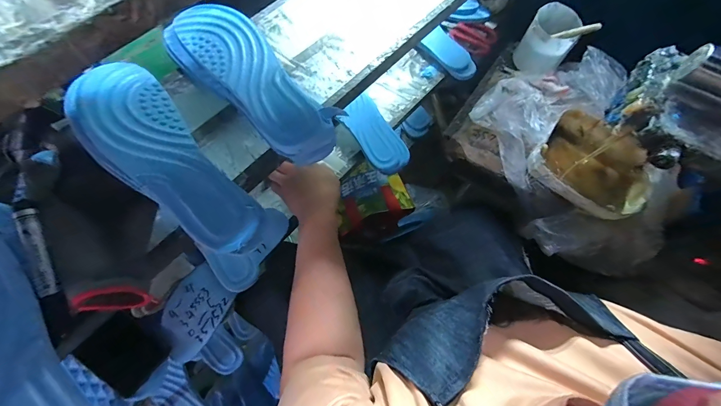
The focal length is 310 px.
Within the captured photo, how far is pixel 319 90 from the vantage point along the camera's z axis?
0.389m

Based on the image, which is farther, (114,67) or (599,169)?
(599,169)

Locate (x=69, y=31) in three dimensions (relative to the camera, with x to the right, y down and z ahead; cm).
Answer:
(-13.9, -8.2, 14.7)

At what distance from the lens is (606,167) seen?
0.523 meters

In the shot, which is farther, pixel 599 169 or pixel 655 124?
pixel 599 169

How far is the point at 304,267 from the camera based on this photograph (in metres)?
0.435

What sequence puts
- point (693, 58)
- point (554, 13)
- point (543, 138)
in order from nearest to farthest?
point (693, 58)
point (543, 138)
point (554, 13)

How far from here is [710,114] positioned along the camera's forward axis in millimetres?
338

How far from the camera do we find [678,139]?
34.0 cm

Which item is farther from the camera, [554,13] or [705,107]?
[554,13]

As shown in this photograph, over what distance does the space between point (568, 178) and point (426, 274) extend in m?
0.294

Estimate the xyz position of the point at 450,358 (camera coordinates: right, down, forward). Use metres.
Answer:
(0.073, 0.127, 0.249)

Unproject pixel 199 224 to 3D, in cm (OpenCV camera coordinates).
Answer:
(-15.1, 2.0, 28.7)

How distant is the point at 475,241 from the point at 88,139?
56.5 cm

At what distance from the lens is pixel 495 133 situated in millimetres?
540

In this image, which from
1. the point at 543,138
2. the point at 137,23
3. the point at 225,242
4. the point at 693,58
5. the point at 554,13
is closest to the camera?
the point at 137,23

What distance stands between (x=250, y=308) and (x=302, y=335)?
23.2cm

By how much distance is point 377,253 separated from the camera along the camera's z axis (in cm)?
62.5

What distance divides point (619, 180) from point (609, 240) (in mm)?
104

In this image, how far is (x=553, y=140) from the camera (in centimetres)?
52.5

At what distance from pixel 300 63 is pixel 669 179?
56.3 cm

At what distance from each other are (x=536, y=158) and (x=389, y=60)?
0.937 feet

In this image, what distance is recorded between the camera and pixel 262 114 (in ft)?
1.087
